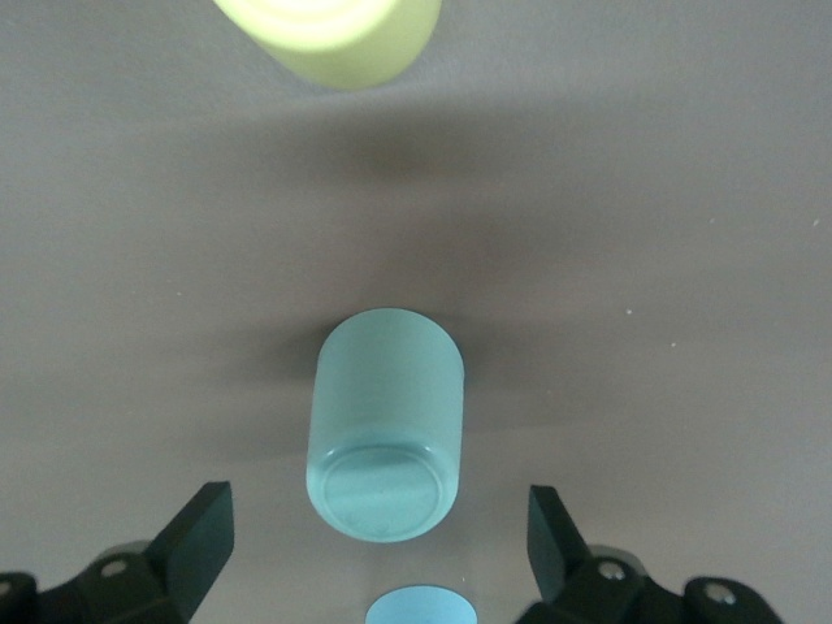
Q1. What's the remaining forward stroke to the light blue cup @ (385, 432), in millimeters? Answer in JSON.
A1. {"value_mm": 15}

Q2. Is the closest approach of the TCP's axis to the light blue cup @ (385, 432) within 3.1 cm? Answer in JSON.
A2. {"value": true}

